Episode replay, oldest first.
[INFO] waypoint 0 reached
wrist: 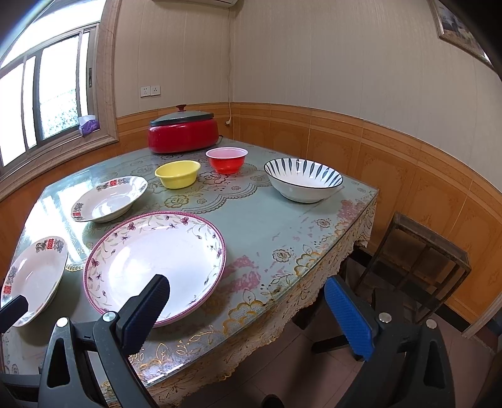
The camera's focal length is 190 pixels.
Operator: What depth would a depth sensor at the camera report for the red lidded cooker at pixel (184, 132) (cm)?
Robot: 66.6 cm
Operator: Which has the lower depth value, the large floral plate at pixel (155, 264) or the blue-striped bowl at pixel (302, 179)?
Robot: The large floral plate
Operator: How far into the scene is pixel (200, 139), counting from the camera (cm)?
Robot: 71.6 cm
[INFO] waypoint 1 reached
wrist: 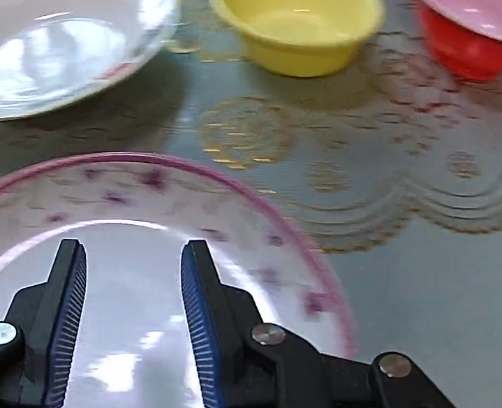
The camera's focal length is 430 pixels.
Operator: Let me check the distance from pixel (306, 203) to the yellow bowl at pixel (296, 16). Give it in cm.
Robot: 17.0 cm
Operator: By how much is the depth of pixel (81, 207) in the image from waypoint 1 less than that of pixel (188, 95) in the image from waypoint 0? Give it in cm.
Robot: 118.1 cm
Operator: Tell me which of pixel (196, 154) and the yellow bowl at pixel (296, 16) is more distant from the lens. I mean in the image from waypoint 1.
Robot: The yellow bowl at pixel (296, 16)
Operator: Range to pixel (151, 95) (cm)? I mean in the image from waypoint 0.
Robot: 117.4 cm
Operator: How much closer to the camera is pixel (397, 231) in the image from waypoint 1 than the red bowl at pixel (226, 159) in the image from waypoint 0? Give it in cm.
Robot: 26.0 cm
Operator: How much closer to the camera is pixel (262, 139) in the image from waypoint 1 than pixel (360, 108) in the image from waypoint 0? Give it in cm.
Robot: 65.1 cm
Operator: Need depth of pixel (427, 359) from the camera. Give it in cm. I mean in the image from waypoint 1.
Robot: 18.4 cm
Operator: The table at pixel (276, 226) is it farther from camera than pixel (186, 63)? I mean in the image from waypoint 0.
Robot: No
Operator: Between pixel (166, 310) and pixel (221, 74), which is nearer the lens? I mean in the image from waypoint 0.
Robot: Pixel (166, 310)
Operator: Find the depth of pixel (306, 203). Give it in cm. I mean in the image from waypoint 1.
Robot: 23.0 cm
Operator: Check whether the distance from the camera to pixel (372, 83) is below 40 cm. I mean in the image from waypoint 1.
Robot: Yes
